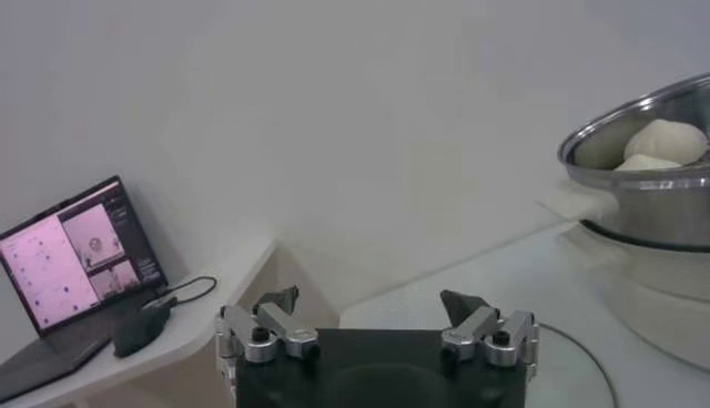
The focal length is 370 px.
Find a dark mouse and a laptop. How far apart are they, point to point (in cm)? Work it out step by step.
Dark mouse: at (139, 330), depth ≈ 50.0 cm
Laptop: at (78, 256), depth ≈ 77.6 cm
Offset in the image plane ≈ 30.5 cm
Depth offset = 77.6 - 50.0 = 27.6 cm
Distance = sqrt(offset in the image plane^2 + depth offset^2) = sqrt(30.5^2 + 27.6^2) = 41.1 cm
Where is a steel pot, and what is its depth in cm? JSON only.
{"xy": [655, 213], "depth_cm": 30.5}
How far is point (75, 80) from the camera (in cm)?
70.3
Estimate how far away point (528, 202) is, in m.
0.695
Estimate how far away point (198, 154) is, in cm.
72.5
